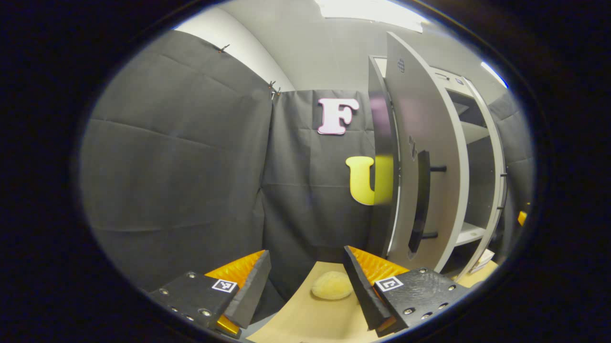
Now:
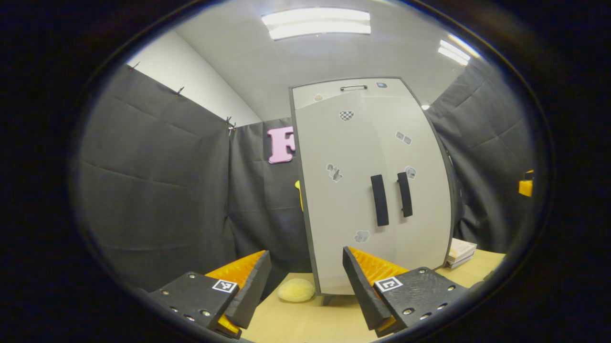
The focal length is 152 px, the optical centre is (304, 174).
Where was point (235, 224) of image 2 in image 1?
[267, 198]
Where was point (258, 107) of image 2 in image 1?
[298, 80]
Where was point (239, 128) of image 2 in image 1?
[284, 93]
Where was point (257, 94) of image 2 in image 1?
[299, 65]
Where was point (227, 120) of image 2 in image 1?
[270, 84]
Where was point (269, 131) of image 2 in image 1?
[320, 100]
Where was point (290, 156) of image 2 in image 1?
[343, 129]
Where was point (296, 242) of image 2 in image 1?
[335, 226]
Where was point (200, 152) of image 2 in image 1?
[240, 111]
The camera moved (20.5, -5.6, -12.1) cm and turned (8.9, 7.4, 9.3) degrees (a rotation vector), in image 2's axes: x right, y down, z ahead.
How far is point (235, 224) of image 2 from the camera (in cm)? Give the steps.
Same point in image 1: (267, 198)
Lens distortion: too large to triangulate
Depth ≈ 99.2 cm
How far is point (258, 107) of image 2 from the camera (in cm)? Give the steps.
Same point in image 1: (298, 80)
Lens distortion: too large to triangulate
Depth ≈ 297.7 cm
